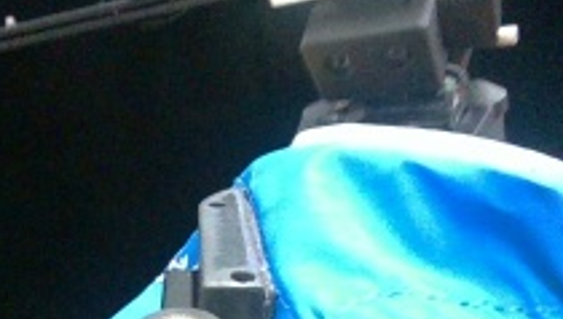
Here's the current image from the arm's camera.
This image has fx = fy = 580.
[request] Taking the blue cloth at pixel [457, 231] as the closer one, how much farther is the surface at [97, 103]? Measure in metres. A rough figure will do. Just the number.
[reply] 1.10
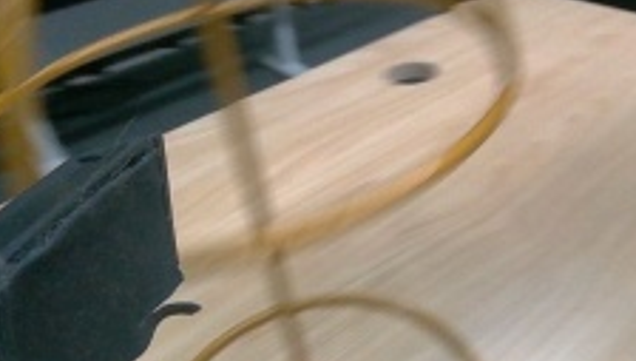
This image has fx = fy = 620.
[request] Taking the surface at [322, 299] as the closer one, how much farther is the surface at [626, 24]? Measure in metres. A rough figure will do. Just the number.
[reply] 0.24
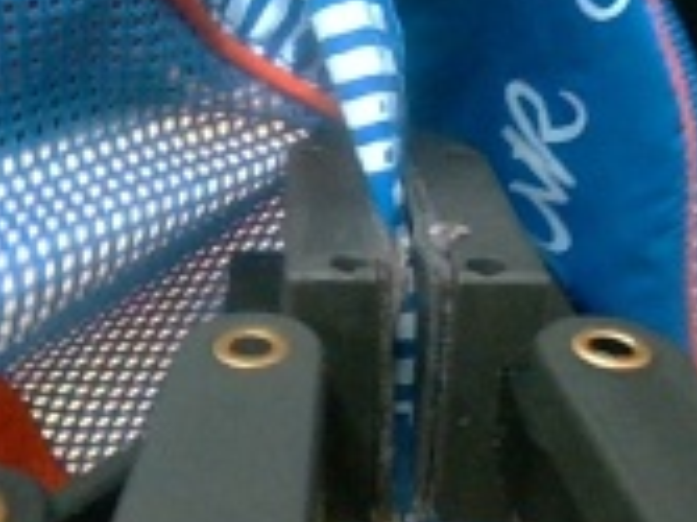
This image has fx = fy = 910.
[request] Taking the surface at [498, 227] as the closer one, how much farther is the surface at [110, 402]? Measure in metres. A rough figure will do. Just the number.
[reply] 0.04
